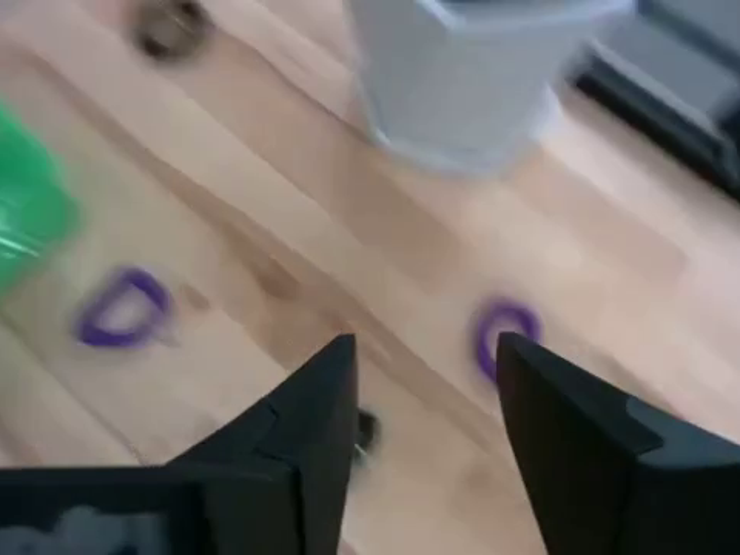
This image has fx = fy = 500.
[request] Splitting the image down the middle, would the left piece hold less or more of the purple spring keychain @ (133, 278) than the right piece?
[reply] More.
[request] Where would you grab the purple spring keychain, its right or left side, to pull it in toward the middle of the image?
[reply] Right.
